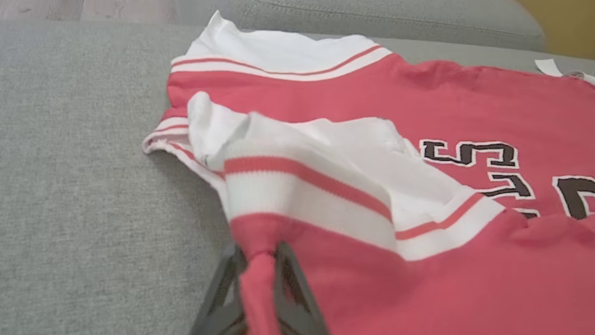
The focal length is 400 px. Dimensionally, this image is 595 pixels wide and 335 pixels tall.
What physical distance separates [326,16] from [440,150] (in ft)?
1.240

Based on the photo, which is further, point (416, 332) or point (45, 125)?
point (45, 125)

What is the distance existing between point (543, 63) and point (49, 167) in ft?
1.497

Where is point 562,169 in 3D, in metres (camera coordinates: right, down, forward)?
(0.157, 0.002, 0.254)

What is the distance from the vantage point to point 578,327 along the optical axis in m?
0.154

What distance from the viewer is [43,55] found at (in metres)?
0.254

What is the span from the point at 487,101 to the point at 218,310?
0.931 feet

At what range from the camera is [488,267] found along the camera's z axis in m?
0.167

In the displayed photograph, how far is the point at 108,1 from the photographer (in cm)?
125.5

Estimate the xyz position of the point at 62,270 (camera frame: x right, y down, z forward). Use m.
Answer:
(-0.087, 0.037, 0.137)

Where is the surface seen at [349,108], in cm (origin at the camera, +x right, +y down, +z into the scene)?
(3.0, -3.5, 25.4)

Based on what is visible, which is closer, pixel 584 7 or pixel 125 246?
pixel 125 246

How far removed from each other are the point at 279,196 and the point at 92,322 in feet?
0.272

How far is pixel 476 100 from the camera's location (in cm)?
30.4

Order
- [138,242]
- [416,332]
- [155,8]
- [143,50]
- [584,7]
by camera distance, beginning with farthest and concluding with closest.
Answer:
[155,8], [584,7], [143,50], [138,242], [416,332]

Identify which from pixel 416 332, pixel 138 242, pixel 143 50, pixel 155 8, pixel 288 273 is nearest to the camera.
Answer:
pixel 288 273

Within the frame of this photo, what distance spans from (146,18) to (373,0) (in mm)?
854

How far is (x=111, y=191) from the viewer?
0.170m

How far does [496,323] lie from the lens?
0.145 meters

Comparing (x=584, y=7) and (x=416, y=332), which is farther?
(x=584, y=7)

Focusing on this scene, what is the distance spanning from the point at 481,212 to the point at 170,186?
0.144 metres

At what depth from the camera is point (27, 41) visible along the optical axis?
0.889 feet

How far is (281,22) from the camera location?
55.0cm
